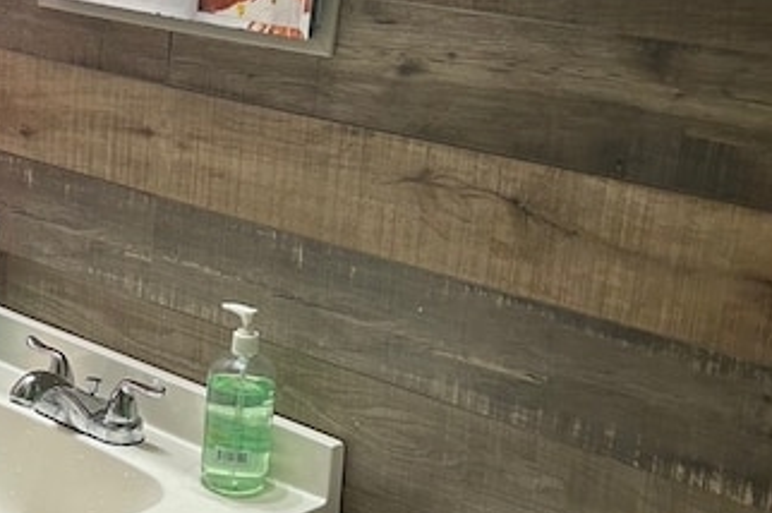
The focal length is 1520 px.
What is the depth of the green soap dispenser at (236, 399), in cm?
164.2
